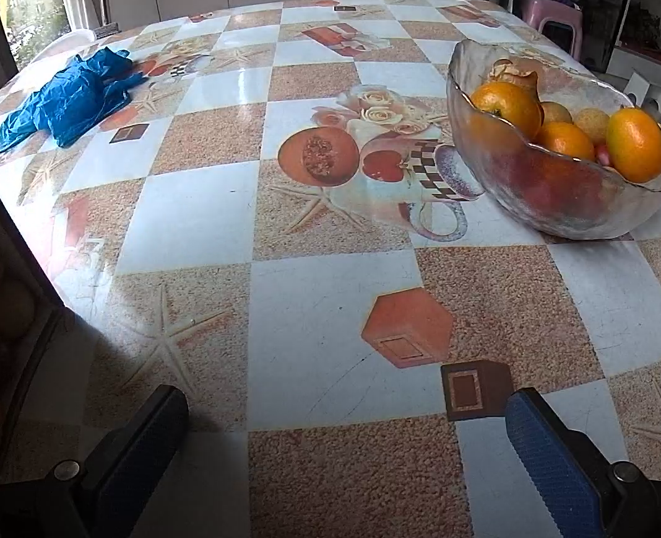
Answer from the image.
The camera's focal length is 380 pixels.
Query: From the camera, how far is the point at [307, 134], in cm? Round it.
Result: Approximately 20 centimetres.
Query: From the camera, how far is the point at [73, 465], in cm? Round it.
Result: Approximately 6 centimetres.
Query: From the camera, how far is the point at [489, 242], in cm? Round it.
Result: Approximately 15 centimetres.
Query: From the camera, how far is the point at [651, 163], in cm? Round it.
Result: Approximately 13 centimetres.
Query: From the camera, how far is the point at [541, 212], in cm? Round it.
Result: Approximately 14 centimetres.
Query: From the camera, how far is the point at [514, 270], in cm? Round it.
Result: Approximately 14 centimetres.
